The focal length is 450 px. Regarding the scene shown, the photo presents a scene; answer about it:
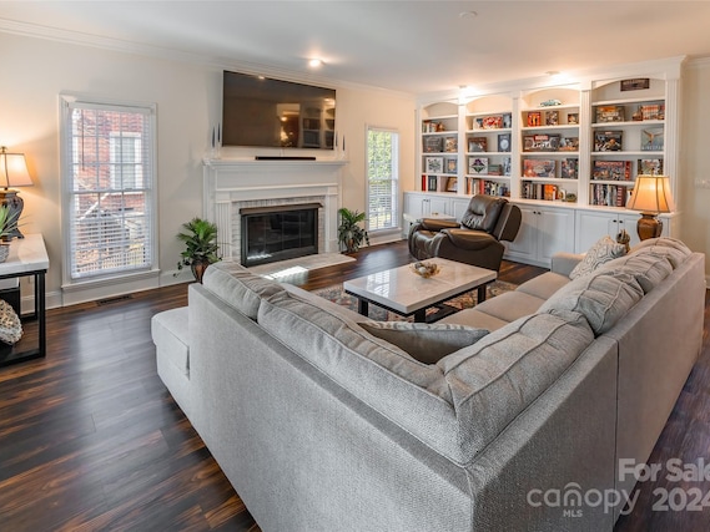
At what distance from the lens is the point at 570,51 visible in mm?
4837

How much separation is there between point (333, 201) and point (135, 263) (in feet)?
9.72

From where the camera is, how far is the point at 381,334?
157cm

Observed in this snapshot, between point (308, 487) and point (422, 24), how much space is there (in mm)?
3900

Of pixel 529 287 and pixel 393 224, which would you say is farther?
pixel 393 224

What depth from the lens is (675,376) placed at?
242 centimetres

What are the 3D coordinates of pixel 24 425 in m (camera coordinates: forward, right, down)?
(2.39, -1.78, 0.86)

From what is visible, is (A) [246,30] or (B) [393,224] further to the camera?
(B) [393,224]

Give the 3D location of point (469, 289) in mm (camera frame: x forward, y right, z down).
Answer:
(3722, 944, 195)

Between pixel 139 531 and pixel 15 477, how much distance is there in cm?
75

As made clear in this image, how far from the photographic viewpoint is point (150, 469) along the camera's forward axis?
2.07 m

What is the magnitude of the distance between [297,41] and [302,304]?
3.68 meters

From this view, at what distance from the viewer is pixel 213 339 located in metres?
1.92

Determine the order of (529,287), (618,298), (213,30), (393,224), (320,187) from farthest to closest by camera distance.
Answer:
(393,224) > (320,187) > (213,30) > (529,287) > (618,298)

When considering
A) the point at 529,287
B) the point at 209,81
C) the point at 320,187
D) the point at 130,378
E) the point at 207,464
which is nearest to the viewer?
the point at 207,464

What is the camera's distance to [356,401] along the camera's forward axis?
1181 millimetres

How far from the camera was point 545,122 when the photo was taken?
645 cm

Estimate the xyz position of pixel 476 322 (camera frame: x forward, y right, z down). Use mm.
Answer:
(2701, 722, 335)

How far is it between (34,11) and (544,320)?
4.46 meters

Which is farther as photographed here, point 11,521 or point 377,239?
point 377,239

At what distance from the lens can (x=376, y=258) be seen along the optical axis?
6.57 meters

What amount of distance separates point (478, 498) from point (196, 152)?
5.11 m

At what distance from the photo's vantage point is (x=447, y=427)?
0.98 metres
